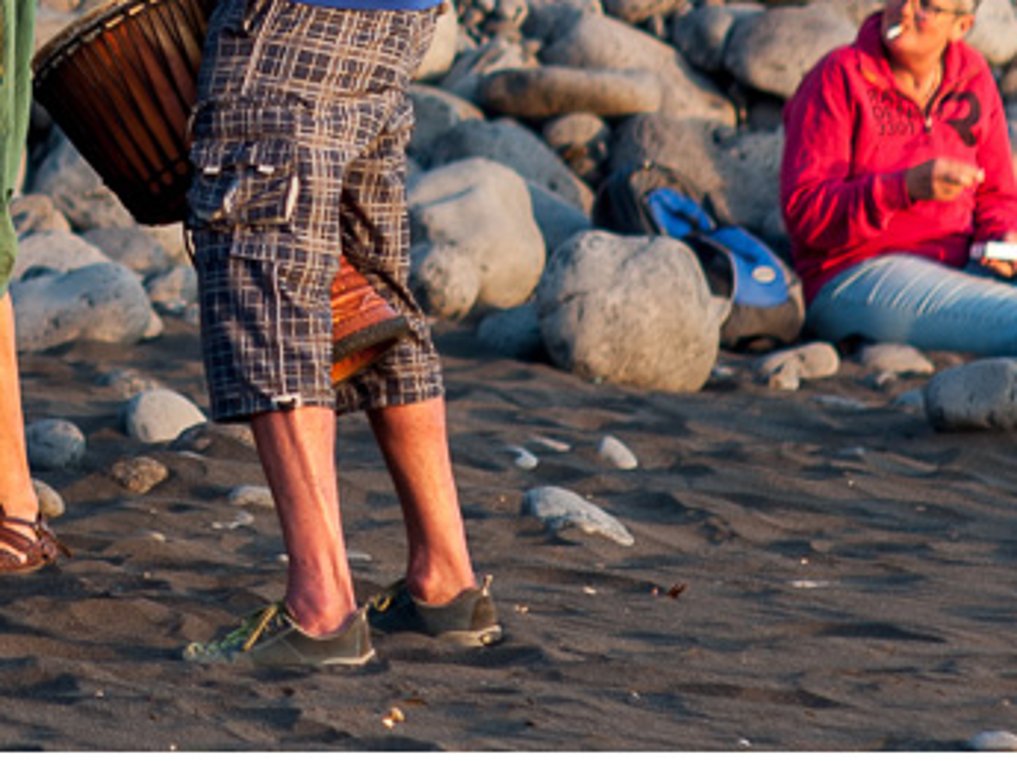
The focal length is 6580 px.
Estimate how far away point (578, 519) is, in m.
11.641
